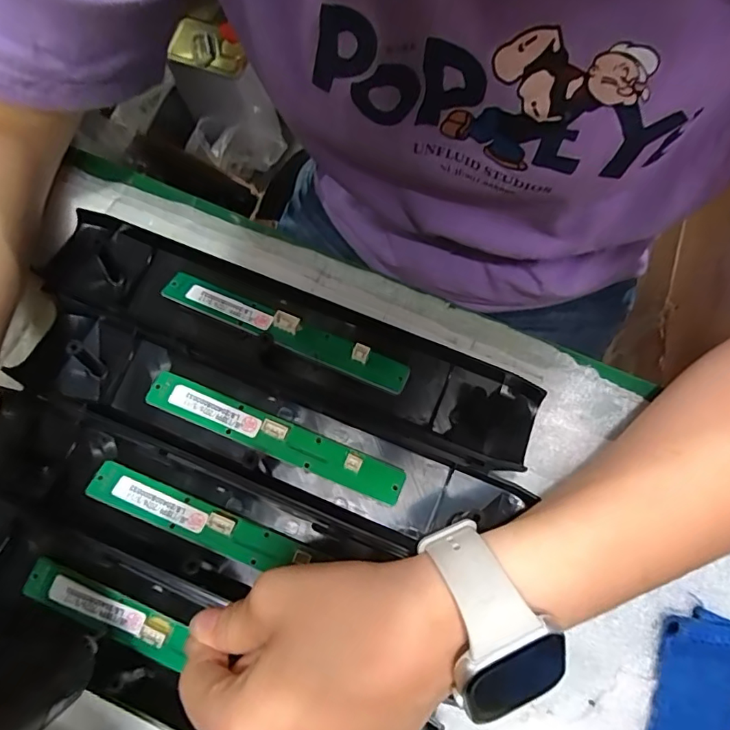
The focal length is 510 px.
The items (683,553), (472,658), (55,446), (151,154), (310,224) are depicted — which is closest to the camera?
(472,658)

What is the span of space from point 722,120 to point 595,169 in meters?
0.054

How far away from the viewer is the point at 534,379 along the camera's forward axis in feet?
0.920

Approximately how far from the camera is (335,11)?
0.710ft

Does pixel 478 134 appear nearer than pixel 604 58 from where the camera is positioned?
No

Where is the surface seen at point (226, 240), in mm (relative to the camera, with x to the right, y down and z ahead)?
(-81, -73, 301)

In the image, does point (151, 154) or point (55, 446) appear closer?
point (55, 446)

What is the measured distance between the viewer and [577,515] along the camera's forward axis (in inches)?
7.66

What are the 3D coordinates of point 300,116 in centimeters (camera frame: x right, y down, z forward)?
(-3.6, -13.8, 28.5)

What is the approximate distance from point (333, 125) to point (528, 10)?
0.394 ft

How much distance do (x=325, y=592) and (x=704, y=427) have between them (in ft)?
0.537

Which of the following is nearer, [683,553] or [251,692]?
[251,692]

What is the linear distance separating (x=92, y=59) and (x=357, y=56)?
0.409 ft

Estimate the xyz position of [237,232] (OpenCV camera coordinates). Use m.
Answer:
(-0.075, -0.078, 0.303)

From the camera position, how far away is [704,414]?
21.5 centimetres

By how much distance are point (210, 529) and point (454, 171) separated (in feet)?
0.748

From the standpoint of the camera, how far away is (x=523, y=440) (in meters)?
0.261

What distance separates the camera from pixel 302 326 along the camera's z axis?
273 mm

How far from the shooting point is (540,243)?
341 millimetres

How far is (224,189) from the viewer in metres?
0.934

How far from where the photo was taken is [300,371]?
0.916 feet

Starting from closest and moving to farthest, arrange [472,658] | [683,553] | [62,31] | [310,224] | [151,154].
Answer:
1. [472,658]
2. [683,553]
3. [62,31]
4. [310,224]
5. [151,154]
